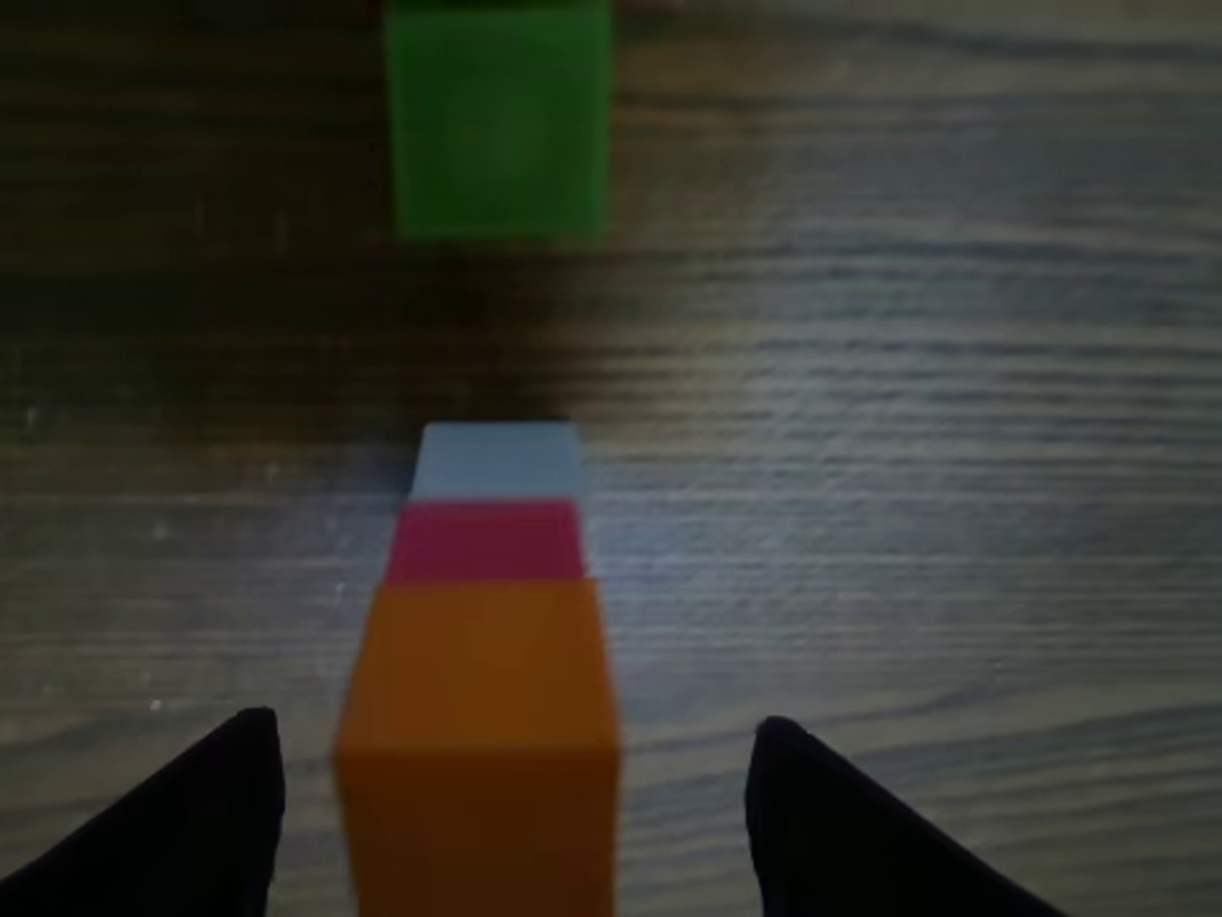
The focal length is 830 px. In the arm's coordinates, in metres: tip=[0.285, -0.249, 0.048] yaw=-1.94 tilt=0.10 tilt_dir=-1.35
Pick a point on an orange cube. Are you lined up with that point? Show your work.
Orange cube: pixel (479, 724)
Spot straight below the gripper: (505, 766)
Error right in the picture ~ -0.002 m
Error up in the picture ~ 0.019 m
Picture right, in the arm's axes = (cos(yaw), sin(yaw)) = (cos(-1.94), sin(-1.94)) = (-0.361, -0.933)
Picture up, in the arm's axes = (-sin(yaw), cos(yaw)) = (0.933, -0.361)
Move = error right * picture right + error up * picture up = -0.002 * (-0.361, -0.933) + 0.019 * (0.933, -0.361) = (0.018, -0.005) m
New position = tip + move = (0.285, -0.249) + (0.018, -0.005) = (0.303, -0.254) m
Distance to move = sqrt(0.018**2 + (-0.005)**2) = 0.019 m
Lined up (within 0.02 m)? 0.019 < 0.02, so yes
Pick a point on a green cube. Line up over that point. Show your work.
Green cube: pixel (502, 72)
Spot straight below the gripper: (505, 766)
Error right in the picture ~ 0.002 m
Error up in the picture ~ 0.075 m
Picture right, in the arm's axes = (cos(yaw), sin(yaw)) = (cos(-1.94), sin(-1.94)) = (-0.361, -0.933)
Picture up, in the arm's axes = (-sin(yaw), cos(yaw)) = (0.933, -0.361)
Move = error right * picture right + error up * picture up = 0.002 * (-0.361, -0.933) + 0.075 * (0.933, -0.361) = (0.069, -0.029) m
New position = tip + move = (0.285, -0.249) + (0.069, -0.029) = (0.354, -0.278) m
Distance to move = sqrt(0.069**2 + (-0.029)**2) = 0.075 m
Already lined up (within 0.02 m)? 0.075 >= 0.02, so no
